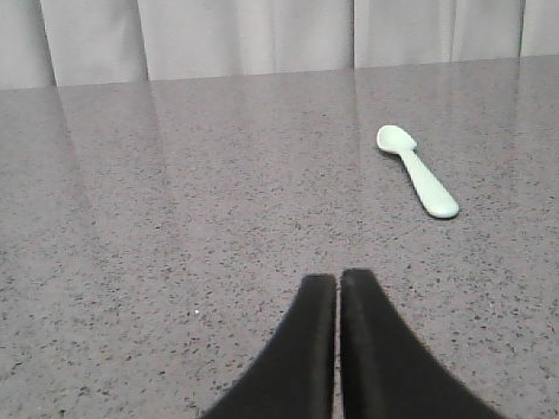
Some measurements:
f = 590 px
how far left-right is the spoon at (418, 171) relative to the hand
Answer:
right by 71mm
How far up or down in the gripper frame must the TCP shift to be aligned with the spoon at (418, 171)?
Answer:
down by 98mm
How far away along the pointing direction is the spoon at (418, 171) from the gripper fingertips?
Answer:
approximately 314mm
